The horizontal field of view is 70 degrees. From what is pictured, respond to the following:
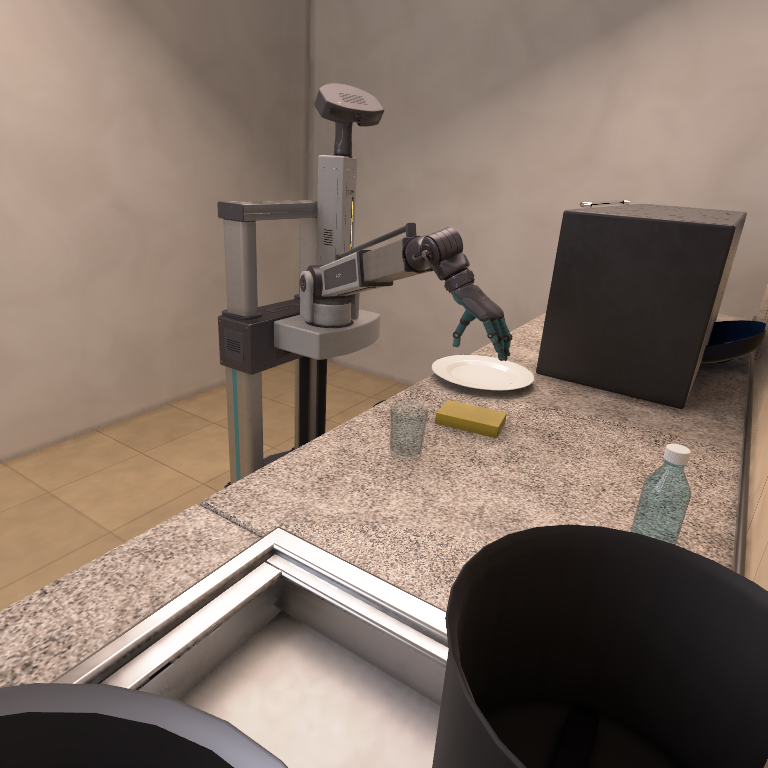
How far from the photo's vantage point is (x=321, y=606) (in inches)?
26.30

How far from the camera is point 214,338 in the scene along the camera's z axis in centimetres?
344.3

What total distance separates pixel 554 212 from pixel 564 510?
2.465 m

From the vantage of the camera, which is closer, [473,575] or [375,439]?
[473,575]

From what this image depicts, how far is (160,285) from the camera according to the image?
302.6 centimetres

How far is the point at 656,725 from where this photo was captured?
49.5 cm

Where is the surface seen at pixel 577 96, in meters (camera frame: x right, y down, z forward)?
(0.970, -1.442, 2.752)

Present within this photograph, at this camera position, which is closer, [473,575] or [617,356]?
[473,575]

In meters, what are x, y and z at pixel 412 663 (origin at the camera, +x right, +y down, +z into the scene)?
(0.032, 0.309, 0.607)

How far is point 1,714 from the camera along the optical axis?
0.231m

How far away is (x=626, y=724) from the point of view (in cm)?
51.4

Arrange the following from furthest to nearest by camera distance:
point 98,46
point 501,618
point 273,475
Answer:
point 98,46 > point 273,475 > point 501,618

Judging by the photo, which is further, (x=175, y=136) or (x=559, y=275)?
(x=175, y=136)

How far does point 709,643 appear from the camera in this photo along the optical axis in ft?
1.451

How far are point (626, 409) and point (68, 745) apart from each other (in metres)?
1.250

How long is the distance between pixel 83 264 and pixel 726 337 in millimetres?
2737

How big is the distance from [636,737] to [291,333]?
1.442m

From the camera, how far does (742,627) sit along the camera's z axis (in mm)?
418

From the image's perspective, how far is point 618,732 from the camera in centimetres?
51.1

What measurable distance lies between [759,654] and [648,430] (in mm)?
819

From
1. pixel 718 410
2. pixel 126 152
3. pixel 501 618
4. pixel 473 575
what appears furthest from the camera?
pixel 126 152

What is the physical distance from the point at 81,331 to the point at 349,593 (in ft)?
8.422

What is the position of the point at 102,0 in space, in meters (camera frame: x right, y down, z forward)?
(-1.244, -1.694, 2.424)
